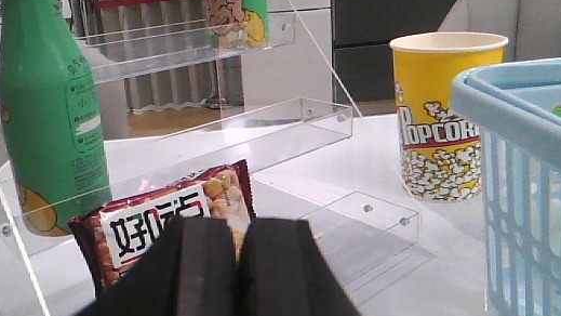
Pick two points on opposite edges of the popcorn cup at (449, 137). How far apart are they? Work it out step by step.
Physical size ≈ 19.6 cm
Edge pixels: (449, 33), (449, 200)
Apparent size = 200 - 33 = 167 px
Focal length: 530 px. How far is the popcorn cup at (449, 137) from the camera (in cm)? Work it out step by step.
Depth = focal length * physical size / apparent size = 530 * 19.6 / 167 = 62.2 cm
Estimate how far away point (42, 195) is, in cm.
37.0
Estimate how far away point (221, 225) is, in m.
0.112
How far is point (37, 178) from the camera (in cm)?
36.8
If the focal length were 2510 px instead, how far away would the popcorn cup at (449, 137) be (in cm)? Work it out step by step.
Depth = focal length * physical size / apparent size = 2510 * 19.6 / 167 = 294.6 cm
